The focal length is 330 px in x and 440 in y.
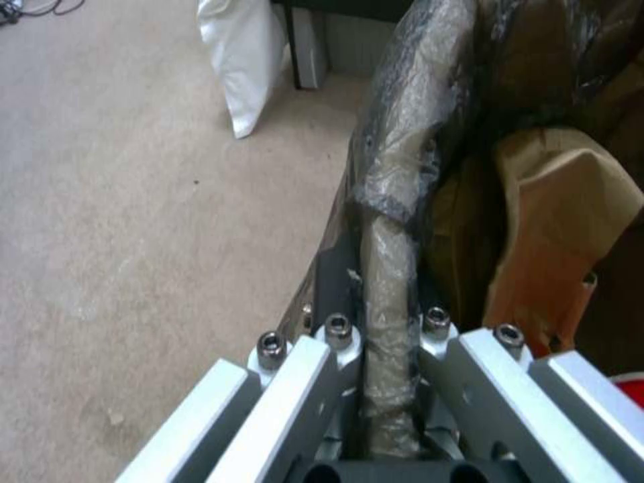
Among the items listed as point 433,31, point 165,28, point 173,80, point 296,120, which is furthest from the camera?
point 165,28

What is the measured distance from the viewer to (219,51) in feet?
2.447

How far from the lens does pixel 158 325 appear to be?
59.0cm

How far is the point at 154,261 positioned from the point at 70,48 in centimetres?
101.0

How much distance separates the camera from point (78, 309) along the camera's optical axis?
62.3 centimetres

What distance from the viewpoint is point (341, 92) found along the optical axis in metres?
0.888

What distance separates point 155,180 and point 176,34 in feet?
2.047

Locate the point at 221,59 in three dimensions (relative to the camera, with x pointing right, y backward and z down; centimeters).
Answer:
(-22.7, -75.5, -31.8)

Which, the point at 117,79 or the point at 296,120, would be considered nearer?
the point at 296,120

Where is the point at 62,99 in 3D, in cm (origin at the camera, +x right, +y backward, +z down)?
(-82.1, -103.9, -34.2)

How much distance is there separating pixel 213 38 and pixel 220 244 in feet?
1.160

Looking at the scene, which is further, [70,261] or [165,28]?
[165,28]

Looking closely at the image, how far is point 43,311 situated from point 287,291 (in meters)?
0.478

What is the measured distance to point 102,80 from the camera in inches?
42.26

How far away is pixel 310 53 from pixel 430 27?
0.769 metres

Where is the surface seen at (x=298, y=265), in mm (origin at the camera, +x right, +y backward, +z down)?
(-41, -614, 32)

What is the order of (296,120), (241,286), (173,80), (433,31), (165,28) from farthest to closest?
1. (165,28)
2. (173,80)
3. (296,120)
4. (241,286)
5. (433,31)

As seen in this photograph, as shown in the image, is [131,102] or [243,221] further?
[131,102]

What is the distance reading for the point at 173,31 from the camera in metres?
1.211

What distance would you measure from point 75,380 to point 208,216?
0.321 m

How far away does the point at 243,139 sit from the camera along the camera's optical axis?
830 mm

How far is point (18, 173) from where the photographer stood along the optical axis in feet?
2.829

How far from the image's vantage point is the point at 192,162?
31.72 inches
